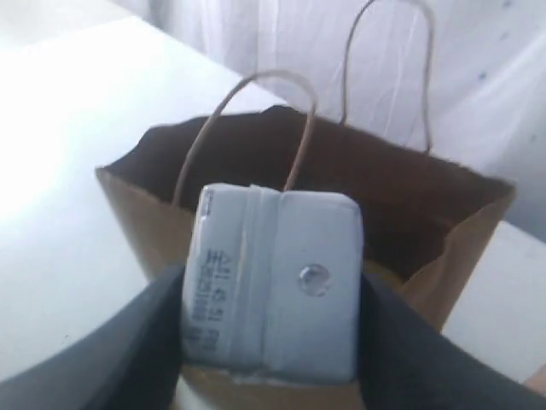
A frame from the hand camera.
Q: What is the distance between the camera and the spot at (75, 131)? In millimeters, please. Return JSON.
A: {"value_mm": 782}
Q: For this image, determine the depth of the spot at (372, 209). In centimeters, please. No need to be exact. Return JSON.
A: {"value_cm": 37}
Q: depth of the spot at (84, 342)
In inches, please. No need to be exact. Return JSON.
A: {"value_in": 3}
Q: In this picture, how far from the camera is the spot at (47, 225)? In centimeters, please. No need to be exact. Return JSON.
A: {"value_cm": 61}
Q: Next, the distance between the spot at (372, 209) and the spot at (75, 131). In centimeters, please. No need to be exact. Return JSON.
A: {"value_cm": 62}
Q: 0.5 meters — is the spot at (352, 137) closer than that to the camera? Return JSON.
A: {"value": true}
